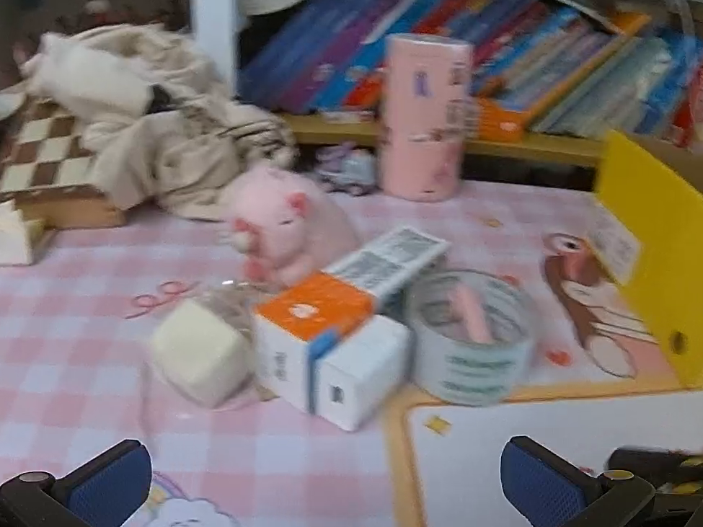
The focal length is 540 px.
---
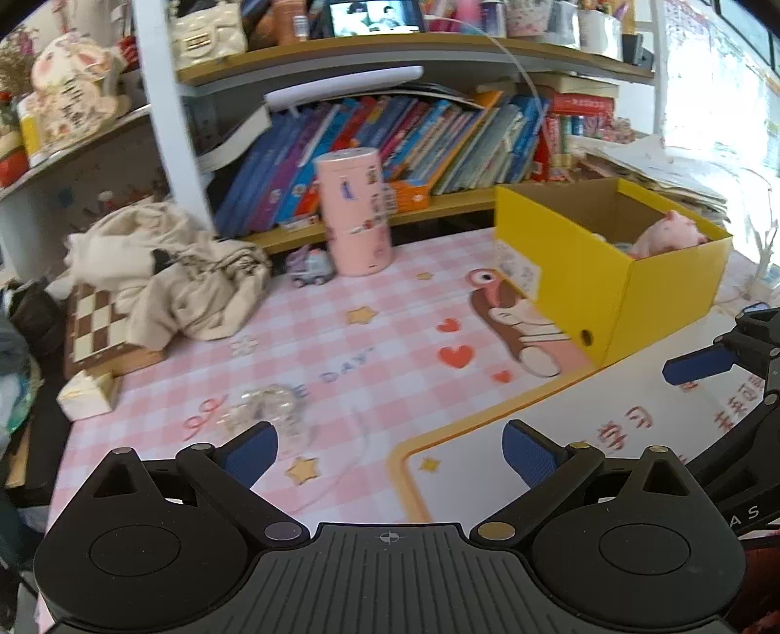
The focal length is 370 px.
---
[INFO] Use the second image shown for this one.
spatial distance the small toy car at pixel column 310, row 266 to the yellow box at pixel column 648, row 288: 39.9 cm.
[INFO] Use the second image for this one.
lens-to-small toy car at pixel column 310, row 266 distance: 47.2 cm.
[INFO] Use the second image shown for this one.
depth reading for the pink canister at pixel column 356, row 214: 43.9 cm.
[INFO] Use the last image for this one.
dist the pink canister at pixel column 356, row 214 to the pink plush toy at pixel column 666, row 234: 36.1 cm.
